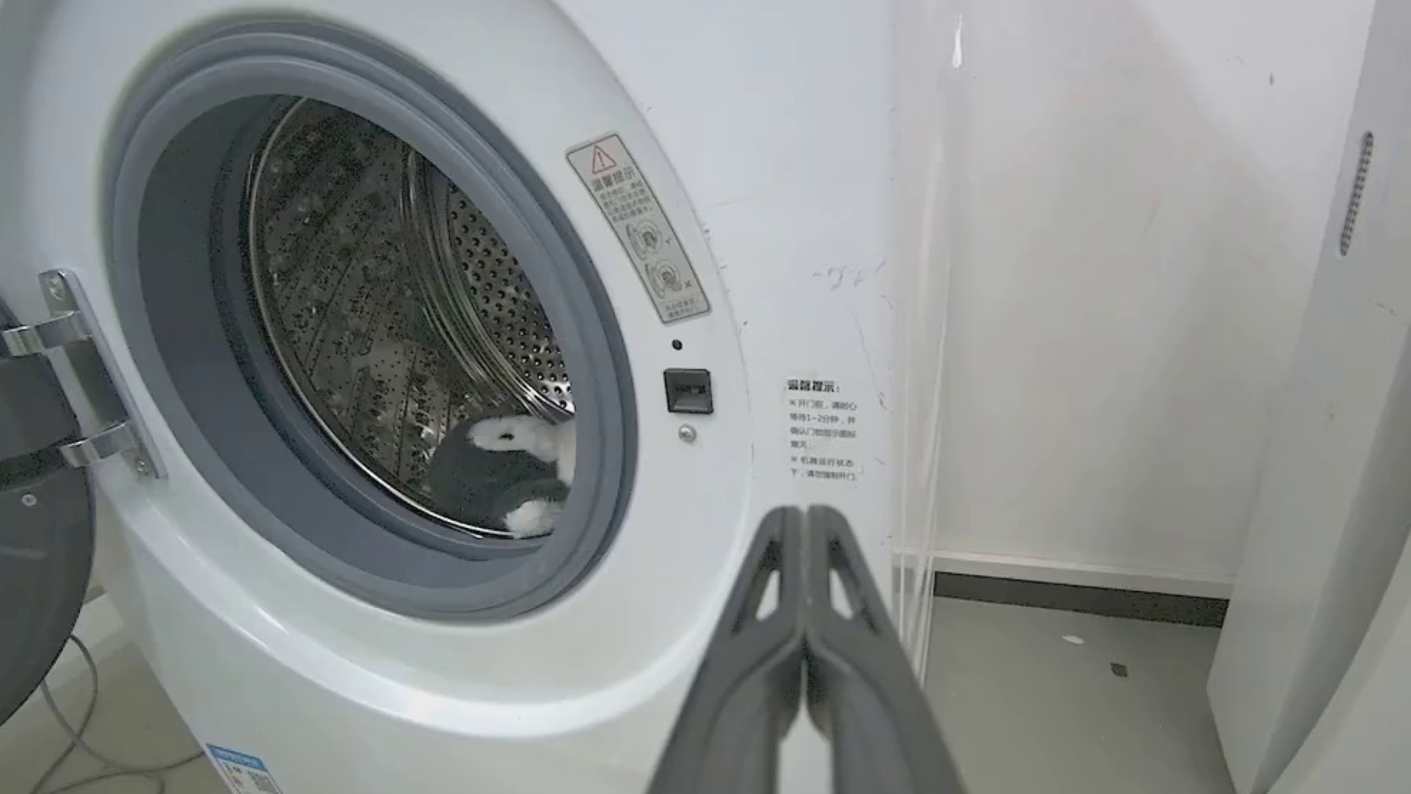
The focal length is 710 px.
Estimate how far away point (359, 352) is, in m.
0.561
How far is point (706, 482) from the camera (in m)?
0.356
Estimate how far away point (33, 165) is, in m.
0.378
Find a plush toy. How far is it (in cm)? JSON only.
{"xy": [499, 469], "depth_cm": 56.4}
